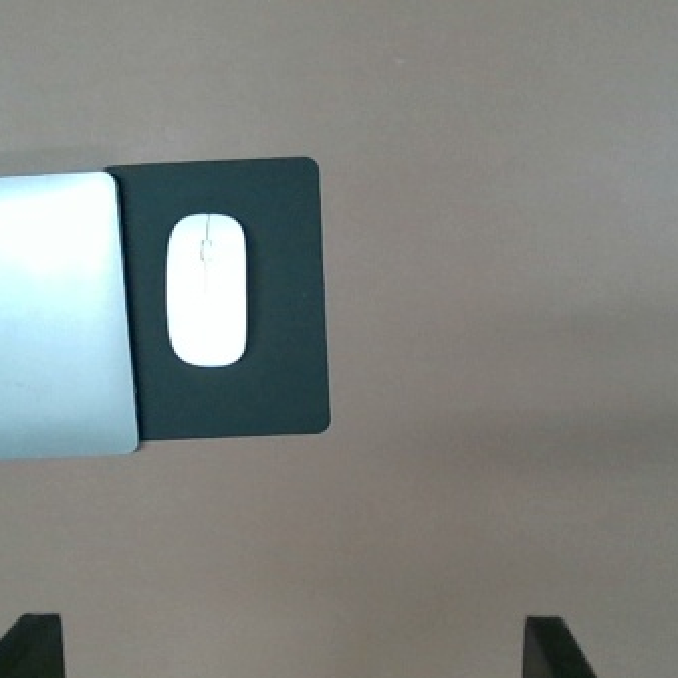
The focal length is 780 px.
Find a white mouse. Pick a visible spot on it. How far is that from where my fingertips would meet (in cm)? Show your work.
Where the fingertips would meet: at (292, 657), depth ≈ 16.4 cm
White mouse: at (206, 243), depth ≈ 57.3 cm
Forward = object depth - fingertip depth = 57.3 - 16.4 = 40.9 cm
Right of the fingertips ≈ -8.8 cm
Down from the fingertips ≈ -14.9 cm
Straight-line distance = √(forward² + right² + down²) = √(40.9² + (-8.8)² + (-14.9)²) = 44.4 cm
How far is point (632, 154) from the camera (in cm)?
57.7
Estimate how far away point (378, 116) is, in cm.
57.1
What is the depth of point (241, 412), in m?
0.604
